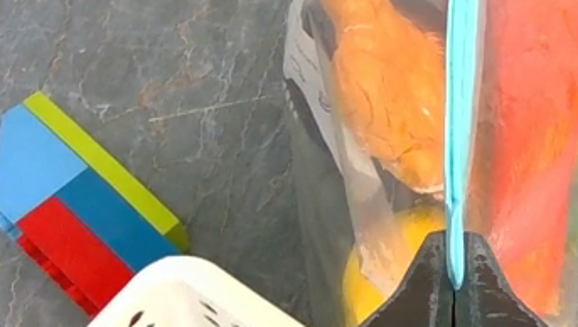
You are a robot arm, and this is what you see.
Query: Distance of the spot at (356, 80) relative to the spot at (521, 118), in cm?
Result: Roughly 5.9 centimeters in a straight line.
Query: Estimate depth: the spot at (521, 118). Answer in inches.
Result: Depth: 9.0 inches.
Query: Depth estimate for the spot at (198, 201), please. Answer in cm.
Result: 38.1 centimeters or so.
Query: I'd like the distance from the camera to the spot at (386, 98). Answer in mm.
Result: Roughly 212 millimeters from the viewpoint.
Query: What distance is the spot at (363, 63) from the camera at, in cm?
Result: It's roughly 21.2 centimeters from the lens.
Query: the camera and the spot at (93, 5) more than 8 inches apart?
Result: yes
